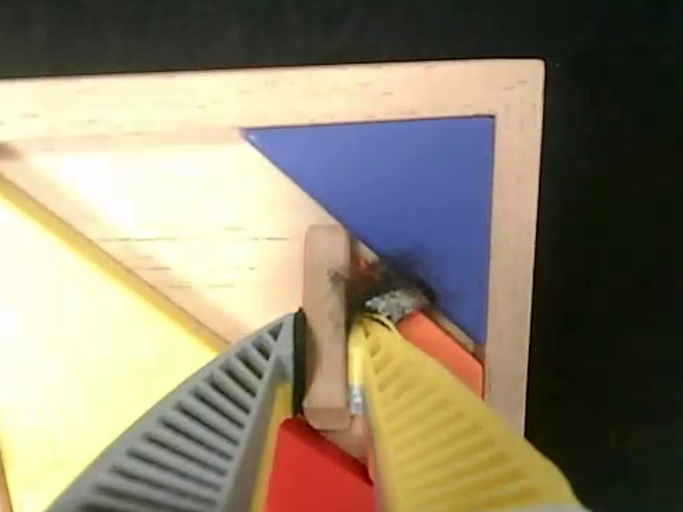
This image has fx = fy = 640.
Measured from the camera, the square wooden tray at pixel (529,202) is 131 mm away.
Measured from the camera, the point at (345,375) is 125 mm away.
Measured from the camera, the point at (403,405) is 103 mm away.
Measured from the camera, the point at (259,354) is 115 mm away.
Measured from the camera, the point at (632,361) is 149 mm away.
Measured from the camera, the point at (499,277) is 136 mm away.
